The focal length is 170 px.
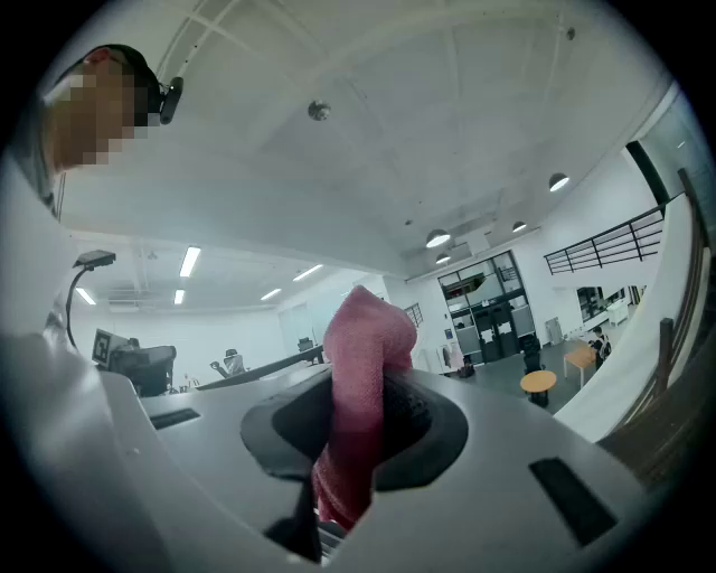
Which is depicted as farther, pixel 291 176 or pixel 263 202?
pixel 291 176

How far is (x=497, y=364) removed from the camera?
585.4 centimetres

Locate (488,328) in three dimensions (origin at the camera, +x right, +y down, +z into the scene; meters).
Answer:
(5.921, 2.084, 6.497)

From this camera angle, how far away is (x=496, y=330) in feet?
20.70

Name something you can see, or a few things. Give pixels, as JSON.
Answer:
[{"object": "cloth", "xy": [364, 392]}]

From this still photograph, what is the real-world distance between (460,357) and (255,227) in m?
8.45

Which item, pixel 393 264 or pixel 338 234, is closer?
pixel 338 234

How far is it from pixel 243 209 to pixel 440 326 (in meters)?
8.19

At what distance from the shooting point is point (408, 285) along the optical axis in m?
8.11

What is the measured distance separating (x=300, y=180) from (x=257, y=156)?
854 mm

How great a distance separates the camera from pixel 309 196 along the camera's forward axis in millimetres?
2730

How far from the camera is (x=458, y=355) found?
259.77 inches

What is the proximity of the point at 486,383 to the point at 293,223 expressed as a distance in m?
8.01

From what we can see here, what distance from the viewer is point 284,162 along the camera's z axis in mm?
2187

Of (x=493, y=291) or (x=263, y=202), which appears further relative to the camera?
(x=493, y=291)

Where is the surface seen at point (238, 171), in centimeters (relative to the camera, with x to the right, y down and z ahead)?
(-145.9, -135.3, 157.9)

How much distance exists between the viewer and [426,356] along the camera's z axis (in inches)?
294.66

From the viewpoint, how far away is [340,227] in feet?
10.86
